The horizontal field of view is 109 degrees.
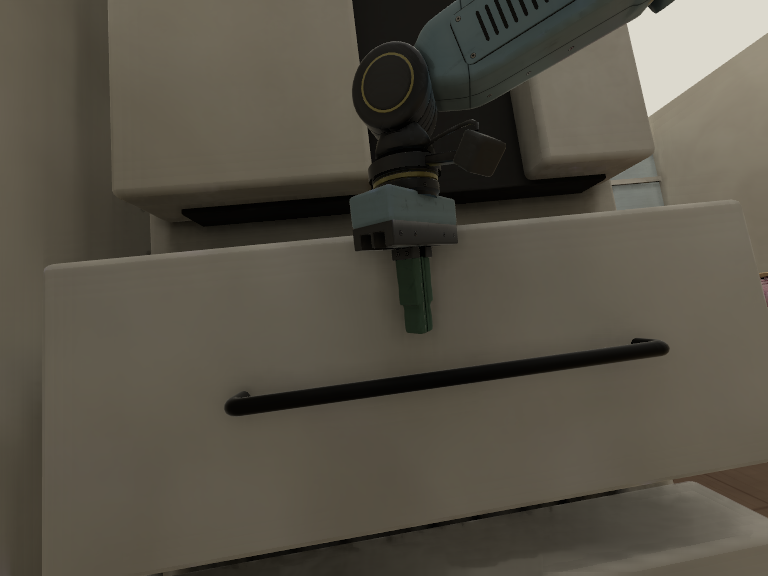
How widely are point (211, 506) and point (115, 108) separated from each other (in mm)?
549

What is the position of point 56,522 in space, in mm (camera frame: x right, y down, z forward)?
(-331, 237, 279)

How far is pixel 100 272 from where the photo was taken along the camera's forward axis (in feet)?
1.006

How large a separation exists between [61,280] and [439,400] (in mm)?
441

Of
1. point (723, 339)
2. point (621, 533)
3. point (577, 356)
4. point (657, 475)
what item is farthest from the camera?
point (621, 533)

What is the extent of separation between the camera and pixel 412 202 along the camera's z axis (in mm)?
234

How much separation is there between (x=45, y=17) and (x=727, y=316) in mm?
1184

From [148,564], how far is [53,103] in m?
0.741

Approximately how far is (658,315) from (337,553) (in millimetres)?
548

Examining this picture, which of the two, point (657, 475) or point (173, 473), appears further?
point (657, 475)

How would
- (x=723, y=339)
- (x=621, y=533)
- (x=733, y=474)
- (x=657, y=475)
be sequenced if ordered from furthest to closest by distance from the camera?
(x=733, y=474) → (x=621, y=533) → (x=723, y=339) → (x=657, y=475)

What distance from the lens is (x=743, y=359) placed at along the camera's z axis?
1.140 feet

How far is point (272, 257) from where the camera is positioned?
32.1 cm

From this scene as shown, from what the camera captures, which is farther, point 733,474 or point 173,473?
point 733,474

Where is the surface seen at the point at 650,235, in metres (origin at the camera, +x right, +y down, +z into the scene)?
(0.345, -0.068, 0.357)

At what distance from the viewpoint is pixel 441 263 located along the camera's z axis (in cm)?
33.4

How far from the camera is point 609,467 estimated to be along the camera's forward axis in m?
0.322

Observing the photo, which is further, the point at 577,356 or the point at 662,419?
the point at 662,419

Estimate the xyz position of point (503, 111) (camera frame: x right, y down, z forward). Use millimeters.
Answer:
(223, -329, 514)

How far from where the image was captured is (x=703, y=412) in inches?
13.25

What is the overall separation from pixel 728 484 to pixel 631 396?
144.6cm

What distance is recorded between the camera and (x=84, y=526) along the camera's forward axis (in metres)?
0.280

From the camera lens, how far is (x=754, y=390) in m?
0.344
